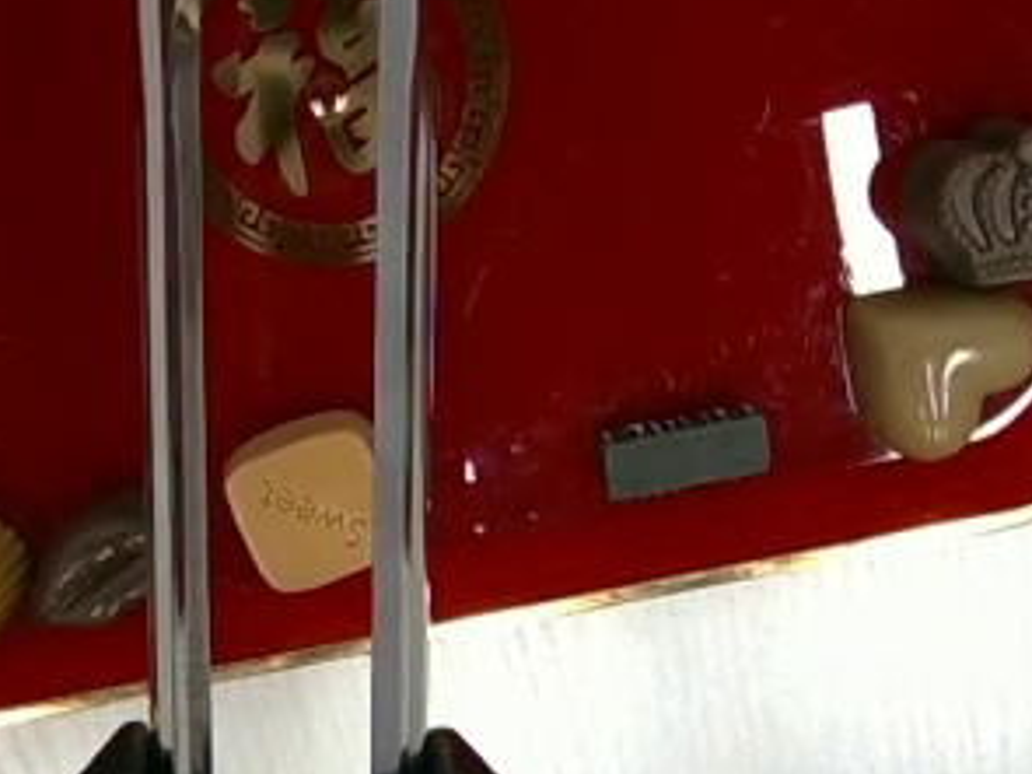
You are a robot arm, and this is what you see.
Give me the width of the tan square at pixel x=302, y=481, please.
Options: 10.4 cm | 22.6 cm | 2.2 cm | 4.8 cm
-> 2.2 cm
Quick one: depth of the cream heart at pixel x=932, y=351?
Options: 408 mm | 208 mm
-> 208 mm
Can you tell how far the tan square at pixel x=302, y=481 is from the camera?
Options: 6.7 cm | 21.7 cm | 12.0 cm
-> 21.7 cm
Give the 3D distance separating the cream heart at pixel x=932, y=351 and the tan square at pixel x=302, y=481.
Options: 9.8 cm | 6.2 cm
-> 9.8 cm
